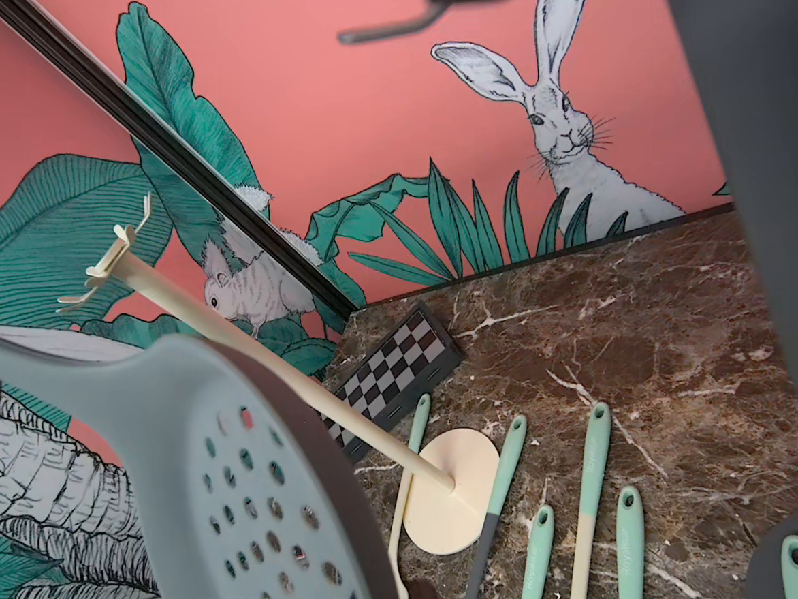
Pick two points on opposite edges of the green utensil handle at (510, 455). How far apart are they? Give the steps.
Actual span ~ 10.6 cm
Edge pixels: (494, 514), (522, 415)
Span in pixels = sqrt((522 - 494)**2 + (514 - 415)**2) = 103 px
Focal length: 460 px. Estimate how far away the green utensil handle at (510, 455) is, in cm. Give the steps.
Depth = focal length * actual span / span in pixels = 460 * 10.6 / 103 = 47.3 cm
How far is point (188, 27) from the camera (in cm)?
58.9
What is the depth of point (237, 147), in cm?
72.8
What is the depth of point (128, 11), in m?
0.60
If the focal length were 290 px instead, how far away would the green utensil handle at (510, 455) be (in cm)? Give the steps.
Depth = focal length * actual span / span in pixels = 290 * 10.6 / 103 = 29.8 cm
